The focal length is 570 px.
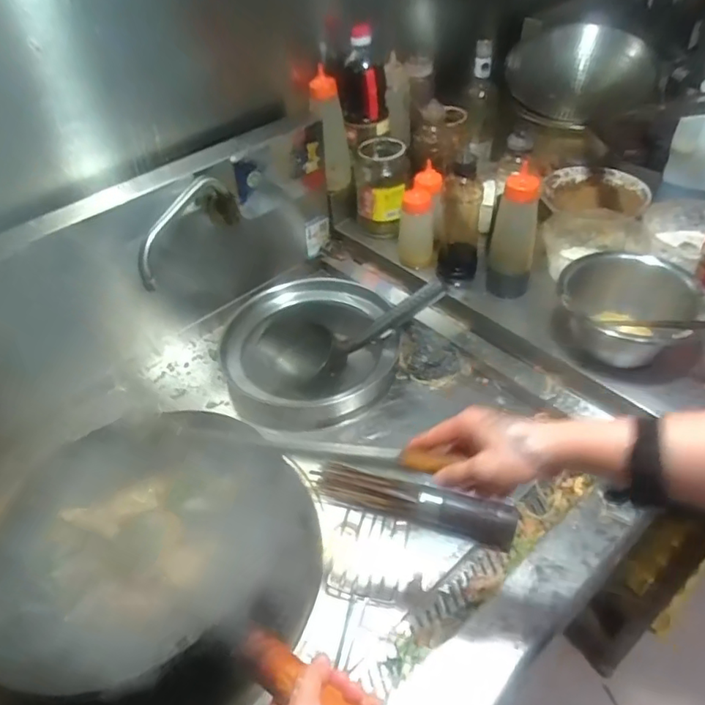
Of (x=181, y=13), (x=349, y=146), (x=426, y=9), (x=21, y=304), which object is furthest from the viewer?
(x=426, y=9)

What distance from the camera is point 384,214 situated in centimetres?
109.4

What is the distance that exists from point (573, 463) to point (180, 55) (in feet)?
4.35

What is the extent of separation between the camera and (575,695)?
127.6cm

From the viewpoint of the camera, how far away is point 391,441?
34.38 inches

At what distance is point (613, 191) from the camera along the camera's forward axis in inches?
42.39

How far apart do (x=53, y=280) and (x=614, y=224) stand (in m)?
0.95

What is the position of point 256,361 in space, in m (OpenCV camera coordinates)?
(-0.166, 0.015, 0.974)

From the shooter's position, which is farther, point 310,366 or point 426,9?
point 426,9

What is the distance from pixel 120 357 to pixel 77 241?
0.21m

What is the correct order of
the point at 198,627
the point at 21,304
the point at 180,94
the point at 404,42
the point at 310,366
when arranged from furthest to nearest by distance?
1. the point at 404,42
2. the point at 180,94
3. the point at 310,366
4. the point at 21,304
5. the point at 198,627

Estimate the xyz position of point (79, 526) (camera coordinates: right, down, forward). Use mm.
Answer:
(-327, 209, 672)

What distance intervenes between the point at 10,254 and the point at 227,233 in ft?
1.19

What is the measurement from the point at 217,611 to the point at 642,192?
3.309ft

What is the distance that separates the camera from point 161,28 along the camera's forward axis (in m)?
1.29

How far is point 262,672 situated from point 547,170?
1111 millimetres

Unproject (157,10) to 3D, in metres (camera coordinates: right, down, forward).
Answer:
(-0.432, -0.759, 1.257)

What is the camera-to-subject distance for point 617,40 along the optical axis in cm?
115.0

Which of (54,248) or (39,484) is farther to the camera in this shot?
(54,248)

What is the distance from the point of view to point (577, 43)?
1.21 m

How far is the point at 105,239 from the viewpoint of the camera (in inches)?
36.96

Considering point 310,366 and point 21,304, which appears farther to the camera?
point 310,366

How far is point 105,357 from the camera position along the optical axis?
97.9cm
